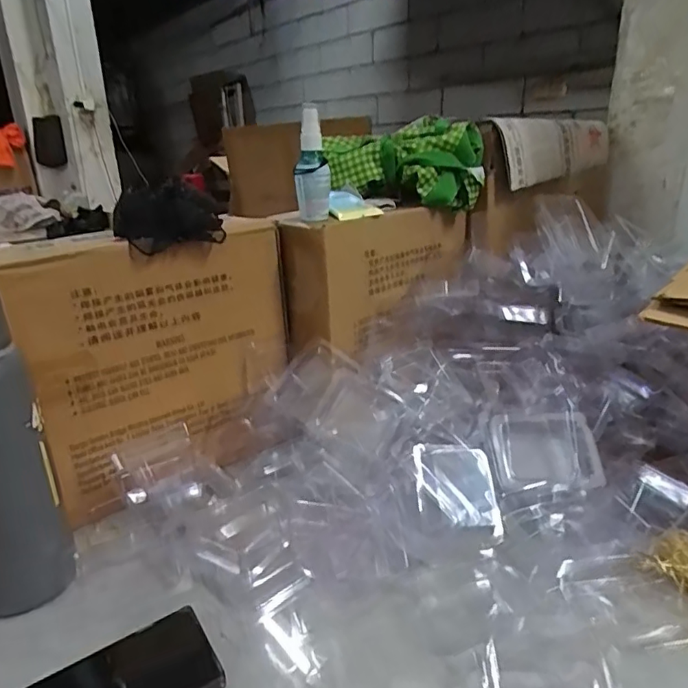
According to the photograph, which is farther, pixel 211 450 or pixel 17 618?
pixel 211 450

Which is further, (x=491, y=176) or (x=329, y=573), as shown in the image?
(x=491, y=176)

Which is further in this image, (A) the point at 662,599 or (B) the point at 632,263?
(B) the point at 632,263

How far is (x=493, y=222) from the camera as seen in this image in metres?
0.746

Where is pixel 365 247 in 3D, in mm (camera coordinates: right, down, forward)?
(25, -112, 617)

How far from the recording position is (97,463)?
0.537 metres

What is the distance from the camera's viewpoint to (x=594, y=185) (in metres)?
0.916

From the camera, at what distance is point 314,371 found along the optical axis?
1.927 feet

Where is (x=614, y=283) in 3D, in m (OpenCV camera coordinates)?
(0.315, -0.070, 0.618)

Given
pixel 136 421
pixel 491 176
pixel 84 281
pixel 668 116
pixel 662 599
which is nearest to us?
pixel 662 599

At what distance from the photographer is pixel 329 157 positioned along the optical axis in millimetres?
705

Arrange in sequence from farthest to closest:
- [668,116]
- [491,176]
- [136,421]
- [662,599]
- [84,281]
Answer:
[668,116]
[491,176]
[136,421]
[84,281]
[662,599]

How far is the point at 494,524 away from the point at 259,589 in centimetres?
21.1

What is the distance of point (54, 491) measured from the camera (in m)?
0.450

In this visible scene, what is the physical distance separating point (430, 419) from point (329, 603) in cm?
21.7

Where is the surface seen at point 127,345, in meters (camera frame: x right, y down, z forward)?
(-0.215, 0.001, 0.528)

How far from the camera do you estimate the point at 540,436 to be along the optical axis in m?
0.538

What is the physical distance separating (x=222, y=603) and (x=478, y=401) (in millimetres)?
315

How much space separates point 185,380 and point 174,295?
0.096 metres

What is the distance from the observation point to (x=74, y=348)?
49.7 cm

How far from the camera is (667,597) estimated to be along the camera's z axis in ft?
1.406

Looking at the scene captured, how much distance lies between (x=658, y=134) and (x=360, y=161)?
1.734 feet

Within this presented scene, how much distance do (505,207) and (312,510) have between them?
0.513 metres
